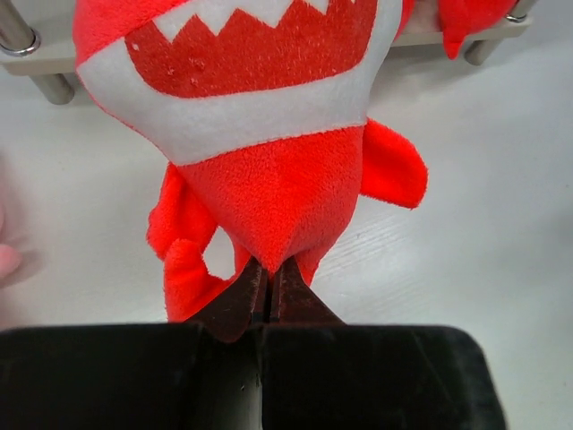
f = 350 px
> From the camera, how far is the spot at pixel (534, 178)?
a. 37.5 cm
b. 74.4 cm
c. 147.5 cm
a. 37.5 cm
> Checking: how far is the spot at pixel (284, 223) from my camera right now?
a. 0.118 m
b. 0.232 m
a. 0.118 m
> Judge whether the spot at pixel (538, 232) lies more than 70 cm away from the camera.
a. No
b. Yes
a. No
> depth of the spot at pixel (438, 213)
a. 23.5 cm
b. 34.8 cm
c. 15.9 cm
b. 34.8 cm
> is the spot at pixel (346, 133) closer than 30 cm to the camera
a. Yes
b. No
a. Yes
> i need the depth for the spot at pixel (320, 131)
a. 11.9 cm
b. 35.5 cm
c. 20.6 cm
a. 11.9 cm
